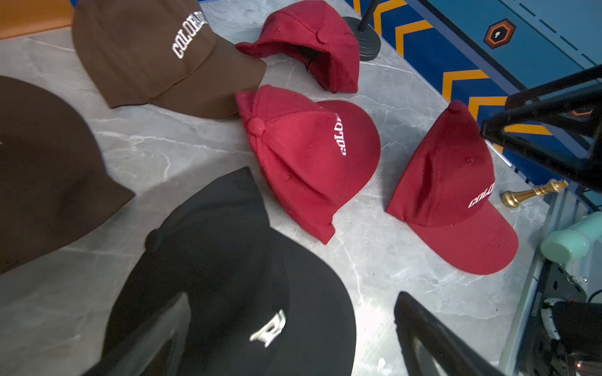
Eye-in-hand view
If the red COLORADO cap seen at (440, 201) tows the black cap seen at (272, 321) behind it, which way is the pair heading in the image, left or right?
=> right
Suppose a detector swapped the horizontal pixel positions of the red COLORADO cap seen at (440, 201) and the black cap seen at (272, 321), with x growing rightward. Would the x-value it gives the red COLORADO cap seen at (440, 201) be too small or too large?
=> too small
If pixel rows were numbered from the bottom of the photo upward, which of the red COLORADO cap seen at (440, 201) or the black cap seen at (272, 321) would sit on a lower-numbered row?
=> the black cap
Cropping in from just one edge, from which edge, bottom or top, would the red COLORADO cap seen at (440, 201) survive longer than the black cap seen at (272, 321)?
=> bottom
